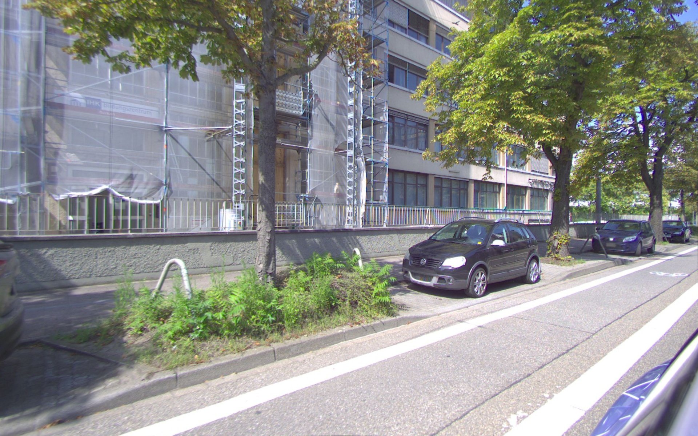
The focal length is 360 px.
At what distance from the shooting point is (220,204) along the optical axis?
8.66 m

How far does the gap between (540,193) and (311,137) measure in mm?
35391

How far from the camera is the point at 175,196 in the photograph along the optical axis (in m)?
13.4

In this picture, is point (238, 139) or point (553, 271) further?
point (238, 139)

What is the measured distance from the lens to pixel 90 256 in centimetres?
694

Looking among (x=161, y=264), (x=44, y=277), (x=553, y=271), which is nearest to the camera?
(x=44, y=277)

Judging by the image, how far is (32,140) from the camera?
9.68 m

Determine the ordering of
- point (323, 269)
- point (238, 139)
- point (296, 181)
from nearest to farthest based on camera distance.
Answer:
point (323, 269), point (238, 139), point (296, 181)

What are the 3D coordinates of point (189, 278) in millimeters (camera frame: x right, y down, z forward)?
(-3320, 1323, 7737)

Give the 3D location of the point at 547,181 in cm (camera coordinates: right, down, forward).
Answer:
(2348, -364, 4169)

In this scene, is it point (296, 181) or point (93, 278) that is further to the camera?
point (296, 181)

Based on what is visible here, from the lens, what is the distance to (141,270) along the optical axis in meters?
7.50

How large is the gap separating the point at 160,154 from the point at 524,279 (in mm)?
12205

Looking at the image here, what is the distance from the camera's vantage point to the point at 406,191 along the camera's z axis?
2684 centimetres

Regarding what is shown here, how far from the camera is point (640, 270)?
10.3 meters

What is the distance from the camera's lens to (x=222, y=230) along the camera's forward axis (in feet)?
28.1

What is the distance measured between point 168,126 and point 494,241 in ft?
35.4

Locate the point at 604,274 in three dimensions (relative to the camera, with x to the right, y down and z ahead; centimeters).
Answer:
(696, 157, 965)

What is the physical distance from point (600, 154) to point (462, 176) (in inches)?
430

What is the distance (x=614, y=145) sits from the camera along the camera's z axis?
68.2ft

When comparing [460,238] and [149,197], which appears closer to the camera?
[460,238]

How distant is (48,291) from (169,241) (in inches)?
86.0

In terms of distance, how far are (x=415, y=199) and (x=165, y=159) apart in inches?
771
